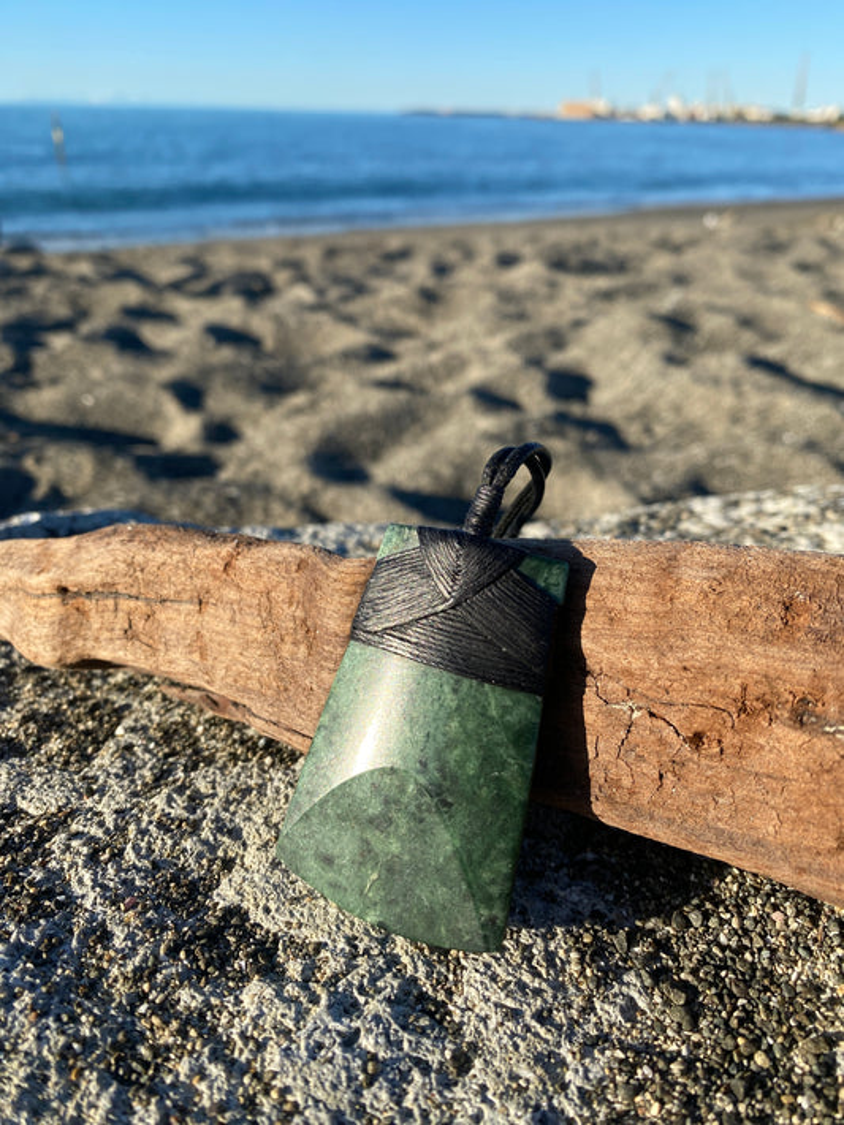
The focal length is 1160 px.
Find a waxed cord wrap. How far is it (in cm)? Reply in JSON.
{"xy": [469, 587], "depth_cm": 17.0}
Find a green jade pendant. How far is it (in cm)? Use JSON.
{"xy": [431, 734], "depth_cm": 16.4}
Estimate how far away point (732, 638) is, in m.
0.168
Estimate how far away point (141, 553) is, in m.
0.207
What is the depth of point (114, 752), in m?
0.210
